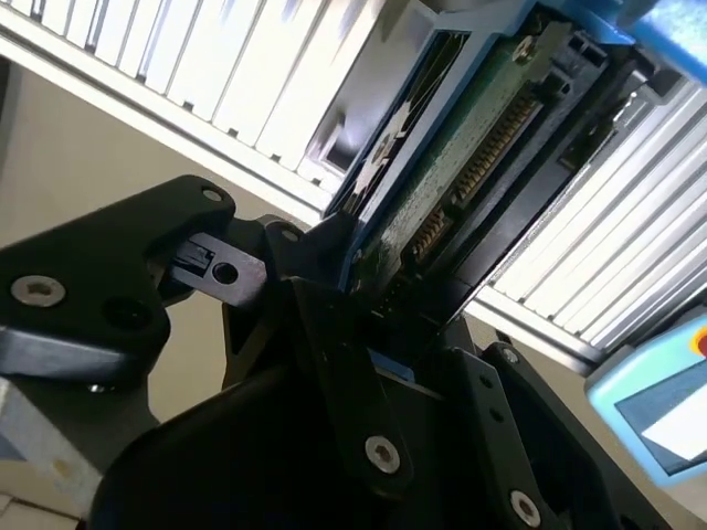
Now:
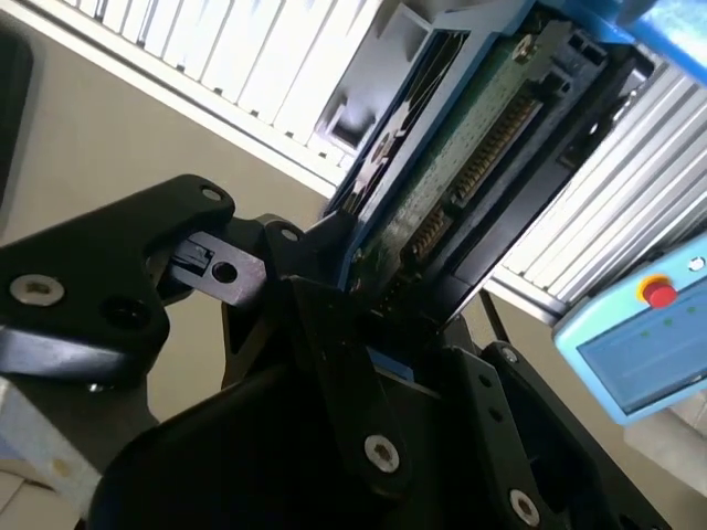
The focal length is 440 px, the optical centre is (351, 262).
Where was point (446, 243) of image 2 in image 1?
moved
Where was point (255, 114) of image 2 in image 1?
[234, 134]
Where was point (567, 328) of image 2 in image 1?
[604, 381]
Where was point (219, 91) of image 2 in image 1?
[189, 106]
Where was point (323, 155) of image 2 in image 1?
[316, 181]
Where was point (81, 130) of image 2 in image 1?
[63, 139]
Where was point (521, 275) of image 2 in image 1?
[550, 319]
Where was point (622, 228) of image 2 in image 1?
[672, 266]
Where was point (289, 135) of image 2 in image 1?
[276, 159]
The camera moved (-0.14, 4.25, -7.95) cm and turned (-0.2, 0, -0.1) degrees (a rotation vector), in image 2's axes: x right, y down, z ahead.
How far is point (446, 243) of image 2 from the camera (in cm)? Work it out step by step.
In image 1: it moved, so can't triangulate
Estimated depth ≈ 10.5 cm
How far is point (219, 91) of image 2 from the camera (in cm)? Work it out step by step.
In image 1: (189, 106)
Lens distortion: small
Without the rotation = (189, 106) rotated by (0.2, 0, 0.1) degrees = (189, 104)
Parallax in x = 189 - 219 = -30 px
Pixels from centre = 189 - 351 = -162 px
Depth = (focal length · move right - pixels from centre · move ahead) / parallax = (440 · (-0.14) - (-162) · (-7.95)) / (-30) = (-61.6 - 1287.9) / (-30) = -1349.5 / (-30) = 45.0 cm
